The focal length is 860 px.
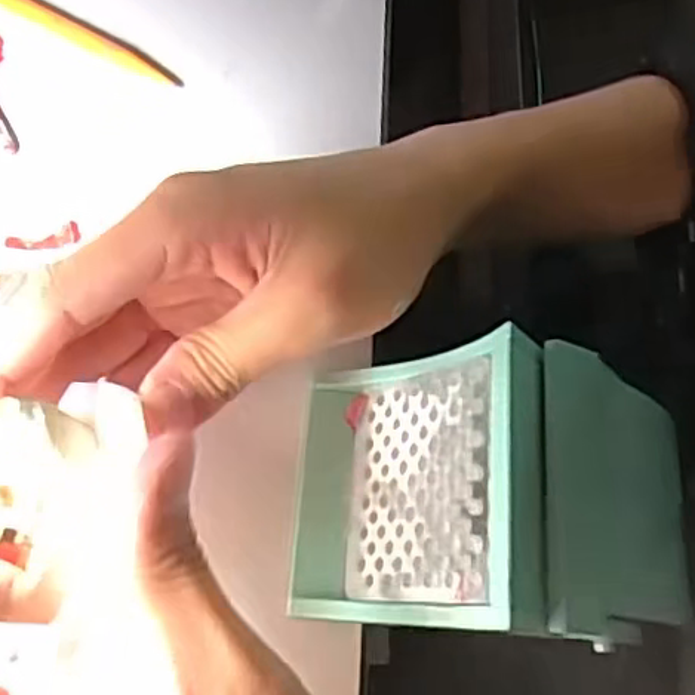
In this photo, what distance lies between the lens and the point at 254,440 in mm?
300

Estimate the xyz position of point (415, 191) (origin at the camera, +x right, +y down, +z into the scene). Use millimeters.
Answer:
(21, -48, 256)

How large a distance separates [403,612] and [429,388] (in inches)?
2.43

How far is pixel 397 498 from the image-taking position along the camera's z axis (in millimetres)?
259

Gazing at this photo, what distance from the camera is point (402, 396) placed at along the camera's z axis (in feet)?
0.881

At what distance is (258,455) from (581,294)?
18.6 centimetres

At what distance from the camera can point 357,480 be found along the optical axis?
0.913 feet

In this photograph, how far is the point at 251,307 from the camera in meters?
0.241

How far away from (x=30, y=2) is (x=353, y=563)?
273mm

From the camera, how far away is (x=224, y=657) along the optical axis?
7.51 inches

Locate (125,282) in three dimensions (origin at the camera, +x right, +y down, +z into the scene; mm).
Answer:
(-58, -18, 222)

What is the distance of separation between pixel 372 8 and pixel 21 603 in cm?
26.2

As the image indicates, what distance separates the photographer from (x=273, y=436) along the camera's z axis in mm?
301

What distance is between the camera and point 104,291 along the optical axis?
0.723 ft

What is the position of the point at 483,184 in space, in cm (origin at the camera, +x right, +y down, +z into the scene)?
(4.4, -5.3, 27.3)

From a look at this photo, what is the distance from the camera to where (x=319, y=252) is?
0.772ft

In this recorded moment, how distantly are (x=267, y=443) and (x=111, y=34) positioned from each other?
0.190 meters
